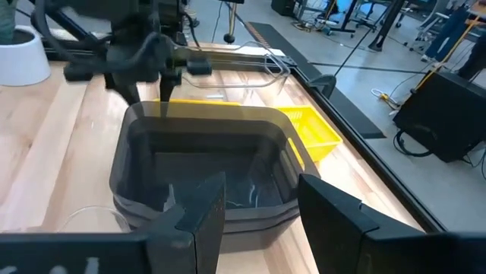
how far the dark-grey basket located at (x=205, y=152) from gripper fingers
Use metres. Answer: My estimate: 0.252 metres.
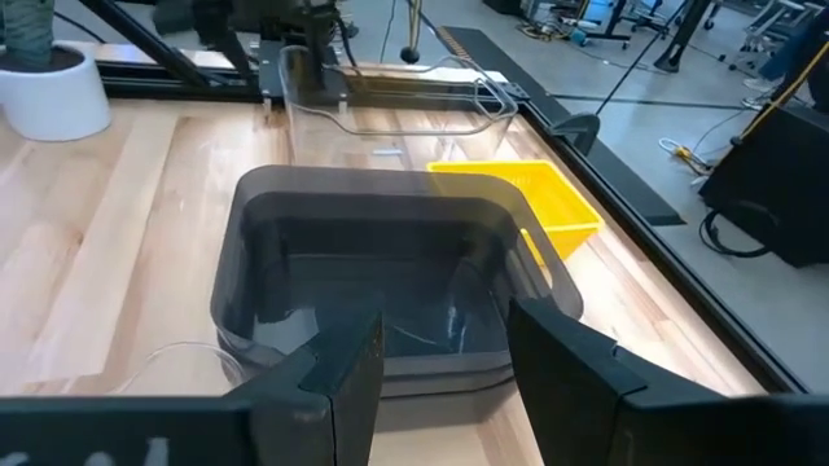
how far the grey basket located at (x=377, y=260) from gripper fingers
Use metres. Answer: My estimate: 0.247 metres.
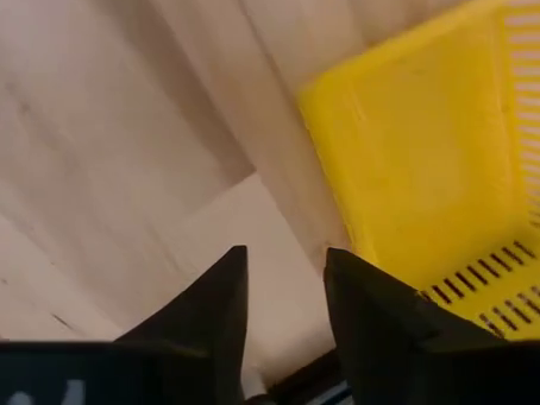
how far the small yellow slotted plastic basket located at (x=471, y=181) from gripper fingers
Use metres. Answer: My estimate: 0.128 metres.
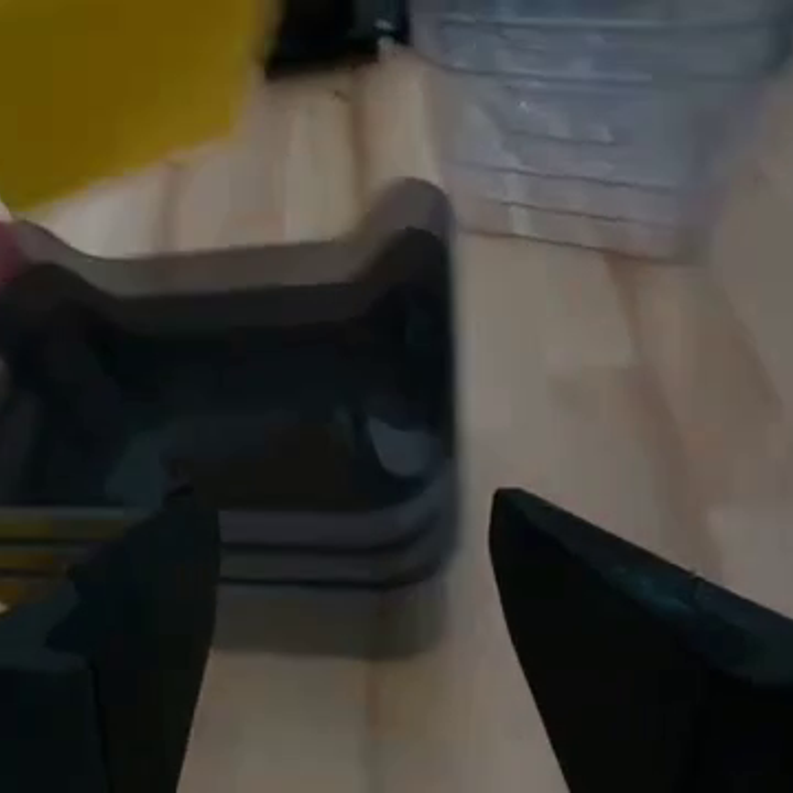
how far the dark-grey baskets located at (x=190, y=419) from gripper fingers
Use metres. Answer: My estimate: 0.261 metres.
